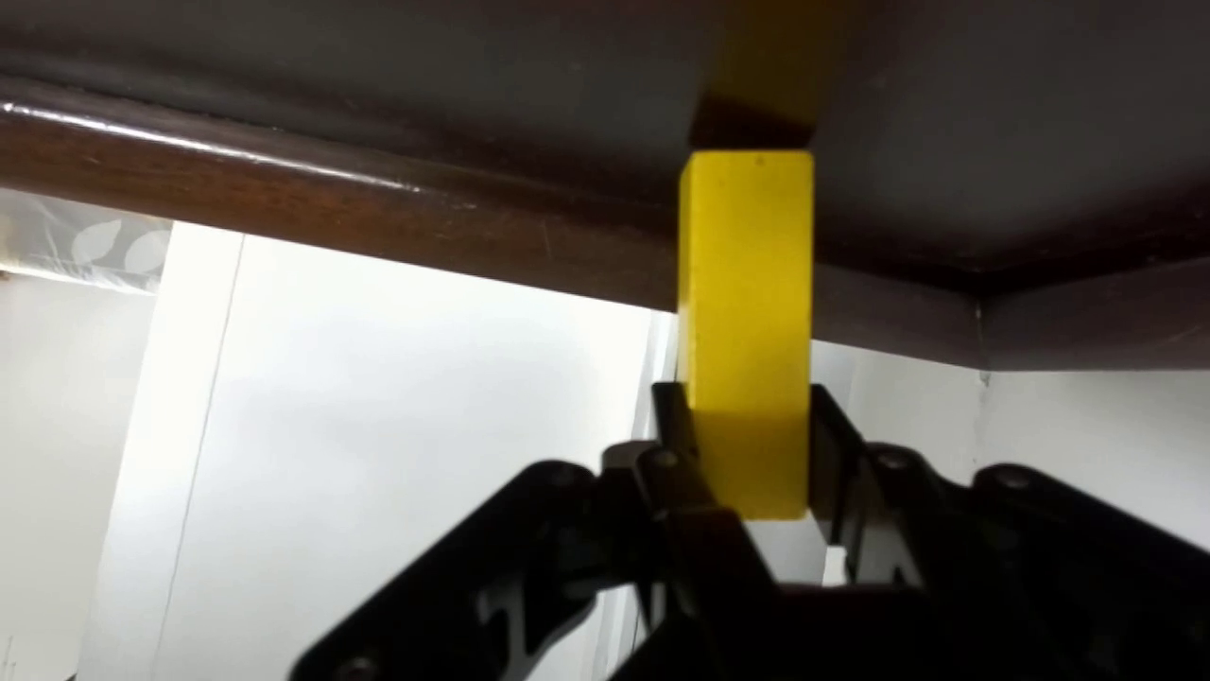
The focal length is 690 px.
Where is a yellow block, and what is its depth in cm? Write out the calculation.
Location: (745, 187)
Opposite edges: (681, 335), (809, 335)
Apparent size = 809 - 681 = 128 px
Actual size ≈ 2.7 cm
Distance = focal length * actual size / apparent size = 690 * 2.7 / 128 = 14.6 cm
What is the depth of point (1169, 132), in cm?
12.4
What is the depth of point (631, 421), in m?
1.24
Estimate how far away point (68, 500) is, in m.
2.63
